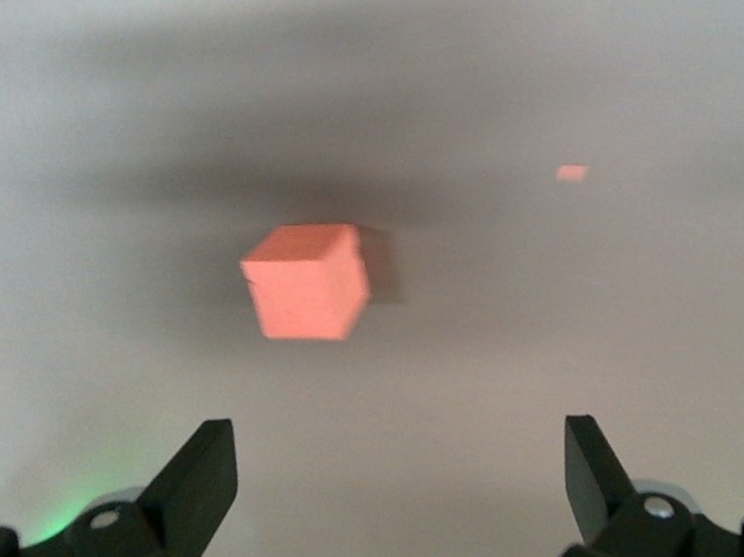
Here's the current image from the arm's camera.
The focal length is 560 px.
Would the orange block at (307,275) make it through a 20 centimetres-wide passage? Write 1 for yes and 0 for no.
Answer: 1
